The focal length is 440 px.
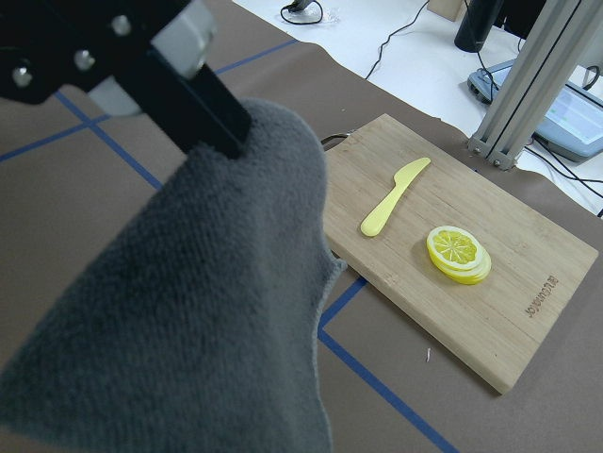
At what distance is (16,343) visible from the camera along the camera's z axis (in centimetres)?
37.3

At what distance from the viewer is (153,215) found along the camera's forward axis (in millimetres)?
121

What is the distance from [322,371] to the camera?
392 millimetres

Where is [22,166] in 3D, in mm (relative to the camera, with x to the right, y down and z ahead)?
(-325, -68, 503)

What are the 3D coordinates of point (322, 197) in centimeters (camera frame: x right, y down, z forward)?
(0.7, -1.0, 16.2)

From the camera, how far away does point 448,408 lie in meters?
0.39

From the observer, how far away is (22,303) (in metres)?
0.40

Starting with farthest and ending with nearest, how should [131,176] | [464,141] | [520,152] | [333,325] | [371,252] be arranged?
[464,141], [520,152], [131,176], [371,252], [333,325]

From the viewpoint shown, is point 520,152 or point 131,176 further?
point 520,152

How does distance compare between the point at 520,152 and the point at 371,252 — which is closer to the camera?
the point at 371,252

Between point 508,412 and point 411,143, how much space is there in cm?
35.2

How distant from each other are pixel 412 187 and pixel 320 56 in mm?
336

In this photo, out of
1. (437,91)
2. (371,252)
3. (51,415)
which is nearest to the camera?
(51,415)

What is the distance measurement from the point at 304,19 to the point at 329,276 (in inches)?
41.12

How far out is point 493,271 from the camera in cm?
47.3

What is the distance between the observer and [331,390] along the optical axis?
38.2cm

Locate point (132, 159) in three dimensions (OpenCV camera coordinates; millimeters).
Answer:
(-208, -81, 532)

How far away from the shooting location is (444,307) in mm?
435

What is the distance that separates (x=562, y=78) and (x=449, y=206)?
0.630ft

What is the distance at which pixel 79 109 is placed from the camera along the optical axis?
0.58 metres

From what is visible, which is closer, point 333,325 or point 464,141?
point 333,325

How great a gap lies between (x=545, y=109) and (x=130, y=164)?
0.51 m

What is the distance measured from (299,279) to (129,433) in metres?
0.07
